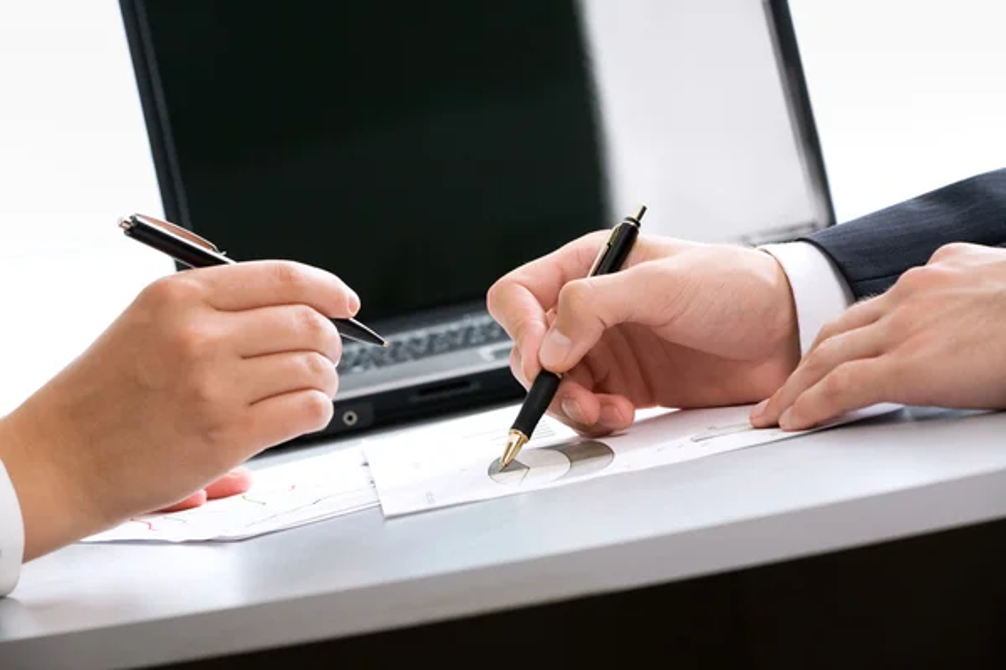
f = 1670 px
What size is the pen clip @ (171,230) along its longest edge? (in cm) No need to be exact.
5 centimetres.
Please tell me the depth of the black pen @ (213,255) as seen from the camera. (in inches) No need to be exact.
29 inches.
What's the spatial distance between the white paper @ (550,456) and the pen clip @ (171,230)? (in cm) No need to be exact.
19 centimetres.
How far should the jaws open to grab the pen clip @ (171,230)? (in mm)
4 millimetres.
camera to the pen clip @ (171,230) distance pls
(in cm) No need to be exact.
73 centimetres.
